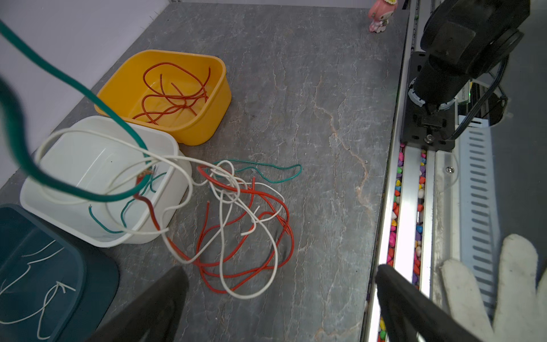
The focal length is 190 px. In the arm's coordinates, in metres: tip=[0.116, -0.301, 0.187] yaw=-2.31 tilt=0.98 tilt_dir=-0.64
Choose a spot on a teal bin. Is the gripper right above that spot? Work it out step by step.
Teal bin: pixel (80, 266)
Spot straight below the gripper: (297, 281)
Error right in the image ≈ -0.251 m
Error up in the image ≈ 0.017 m
Image right, in the arm's axes = (cos(yaw), sin(yaw)) = (cos(-2.31), sin(-2.31)) = (-0.674, -0.739)
Image up, in the arm's axes = (-sin(yaw), cos(yaw)) = (0.739, -0.674)
Move = error right · image right + error up · image up = -0.251 · (-0.674, -0.739) + 0.017 · (0.739, -0.674) = (0.182, 0.174) m
New position = tip + move = (0.116, -0.301) + (0.182, 0.174) = (0.298, -0.127) m
Length of the move = √(0.182² + 0.174²) = 0.252 m
Lined up (within 0.02 m)? 0.252 ≥ 0.02, so no
